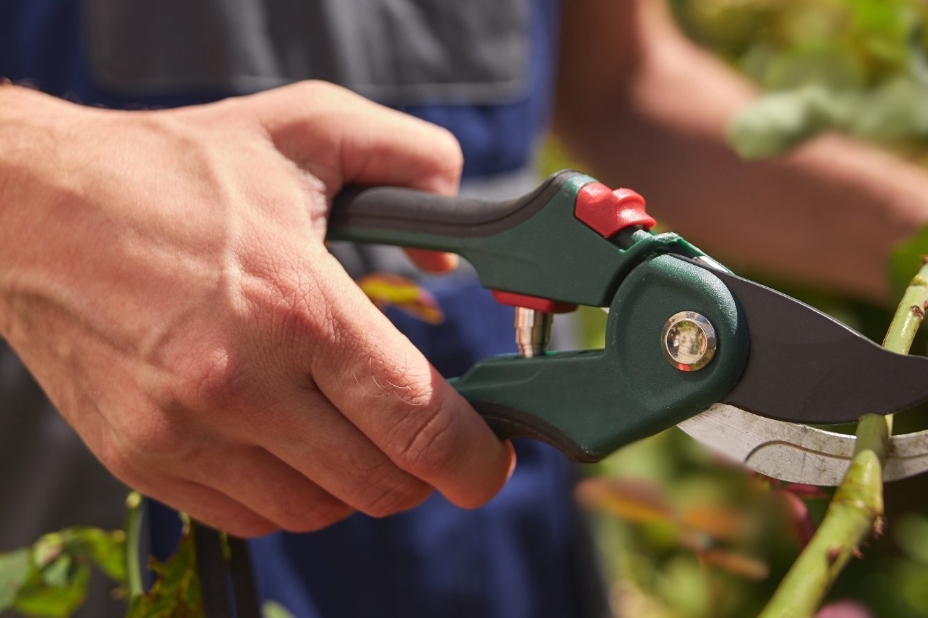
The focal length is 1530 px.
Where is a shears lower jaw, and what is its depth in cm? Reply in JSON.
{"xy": [812, 445], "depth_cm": 37.8}
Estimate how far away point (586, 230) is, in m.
0.398
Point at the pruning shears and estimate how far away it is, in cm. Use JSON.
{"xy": [652, 336], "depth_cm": 39.1}
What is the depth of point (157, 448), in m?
0.396
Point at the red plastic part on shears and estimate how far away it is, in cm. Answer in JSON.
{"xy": [533, 302], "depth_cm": 41.6}
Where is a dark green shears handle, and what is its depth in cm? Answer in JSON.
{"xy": [568, 274], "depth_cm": 40.5}
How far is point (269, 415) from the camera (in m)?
0.389
